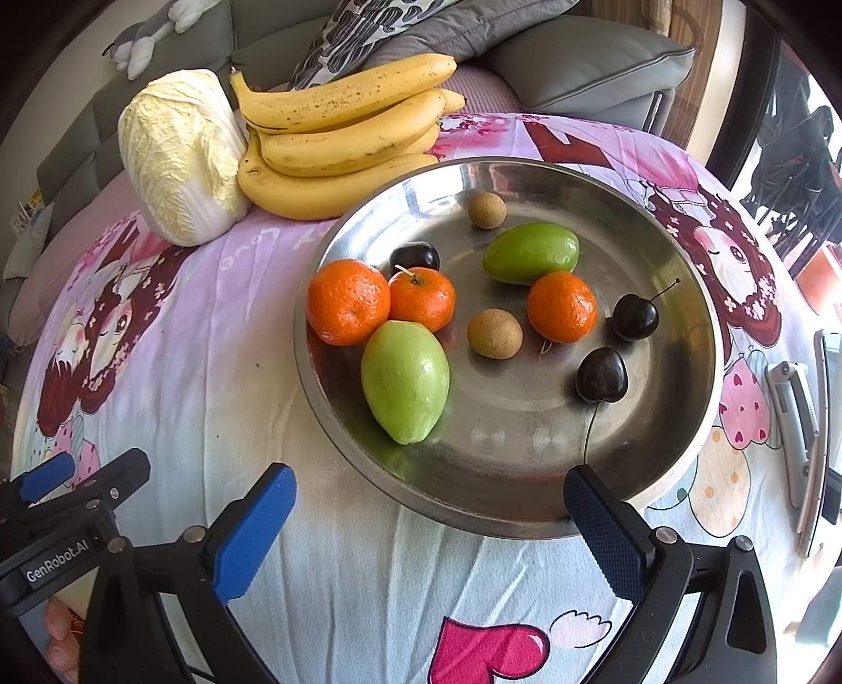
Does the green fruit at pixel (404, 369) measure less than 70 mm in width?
yes
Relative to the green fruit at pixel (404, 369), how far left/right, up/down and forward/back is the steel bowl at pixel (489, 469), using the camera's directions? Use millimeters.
right 38 mm, down 46 mm and forward 10 mm
